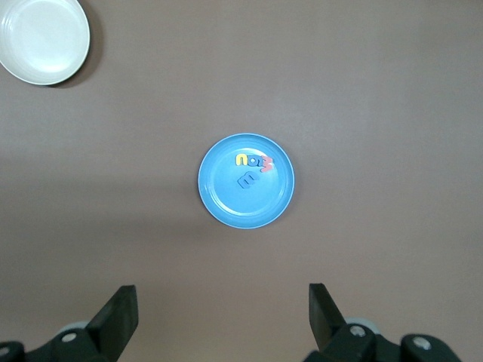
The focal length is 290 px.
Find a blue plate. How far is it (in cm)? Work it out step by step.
Position in the image: (245, 176)
Opposite edges: (198, 181), (293, 181)
Size in pixels = 293 - 198 = 95 px
Real size ≈ 19.6 cm
Depth = focal length * real size / size in pixels = 290 * 19.6 / 95 = 59.8 cm
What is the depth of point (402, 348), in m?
0.10
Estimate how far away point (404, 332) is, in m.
0.65
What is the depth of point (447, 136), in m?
0.61
